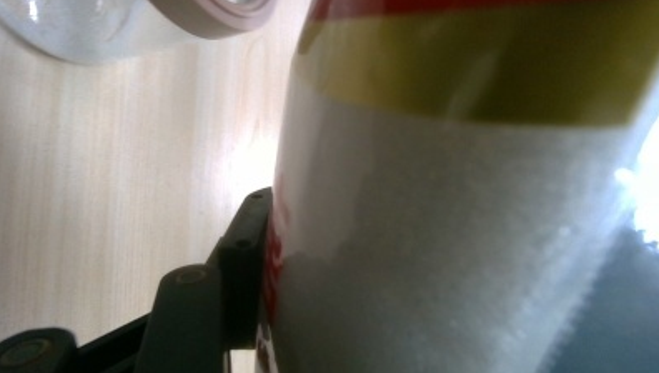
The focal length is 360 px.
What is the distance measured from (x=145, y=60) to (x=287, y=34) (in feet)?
0.593

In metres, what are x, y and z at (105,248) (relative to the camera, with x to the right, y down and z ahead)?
(-0.113, 0.032, 0.179)

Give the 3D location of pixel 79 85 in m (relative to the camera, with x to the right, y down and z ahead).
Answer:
(-0.118, -0.047, 0.167)

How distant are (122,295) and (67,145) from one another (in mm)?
81

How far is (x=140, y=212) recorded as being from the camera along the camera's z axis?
198 millimetres

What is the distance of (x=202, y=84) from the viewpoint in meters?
0.244

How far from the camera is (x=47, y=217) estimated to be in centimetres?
15.4

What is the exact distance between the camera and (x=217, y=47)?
258mm

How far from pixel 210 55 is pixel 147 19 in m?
0.067

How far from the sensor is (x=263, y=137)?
0.314 meters

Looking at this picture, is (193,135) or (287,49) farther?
(287,49)

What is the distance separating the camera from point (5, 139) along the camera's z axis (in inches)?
5.55

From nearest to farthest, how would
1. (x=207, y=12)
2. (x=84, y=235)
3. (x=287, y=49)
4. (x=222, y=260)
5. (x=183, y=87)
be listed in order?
(x=222, y=260)
(x=207, y=12)
(x=84, y=235)
(x=183, y=87)
(x=287, y=49)

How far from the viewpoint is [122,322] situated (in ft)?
0.613

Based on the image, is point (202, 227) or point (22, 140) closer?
point (22, 140)

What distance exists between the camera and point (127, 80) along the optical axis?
0.190m

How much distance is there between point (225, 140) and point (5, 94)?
0.446 feet
